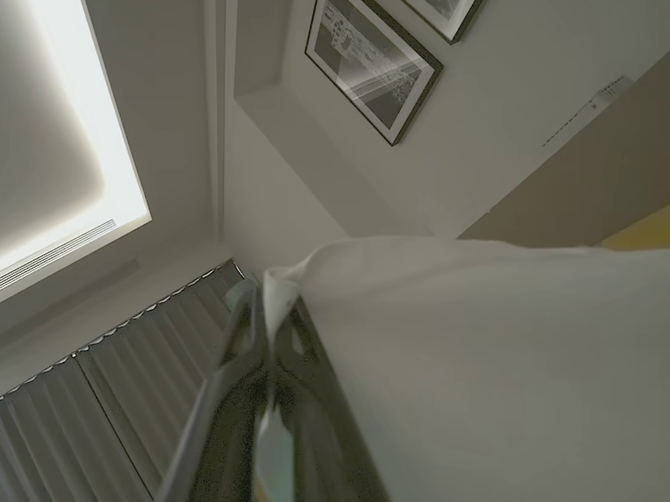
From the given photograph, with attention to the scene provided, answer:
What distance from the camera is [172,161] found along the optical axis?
2603 mm

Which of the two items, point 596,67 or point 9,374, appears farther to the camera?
point 9,374

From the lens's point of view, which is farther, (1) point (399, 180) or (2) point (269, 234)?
(2) point (269, 234)

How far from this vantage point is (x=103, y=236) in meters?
2.754

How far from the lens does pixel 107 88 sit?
1.874m

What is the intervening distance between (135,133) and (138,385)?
205.0 centimetres

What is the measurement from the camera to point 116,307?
3.356 metres

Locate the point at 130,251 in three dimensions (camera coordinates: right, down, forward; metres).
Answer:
(-1.579, -0.001, 3.096)

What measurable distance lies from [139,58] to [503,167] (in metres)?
1.630

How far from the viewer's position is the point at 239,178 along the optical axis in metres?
2.677

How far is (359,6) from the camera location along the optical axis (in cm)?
161.6

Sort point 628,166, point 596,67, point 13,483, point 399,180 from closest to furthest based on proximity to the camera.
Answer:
1. point 628,166
2. point 596,67
3. point 399,180
4. point 13,483

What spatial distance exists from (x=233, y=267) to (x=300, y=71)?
2142 millimetres

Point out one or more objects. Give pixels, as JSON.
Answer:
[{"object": "garment", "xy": [536, 387]}]

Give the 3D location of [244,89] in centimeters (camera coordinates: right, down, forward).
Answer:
(-46.6, -83.7, 216.3)

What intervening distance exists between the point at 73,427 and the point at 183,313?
4.049 feet

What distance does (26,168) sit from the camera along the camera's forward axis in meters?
2.039

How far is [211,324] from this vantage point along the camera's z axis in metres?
3.516
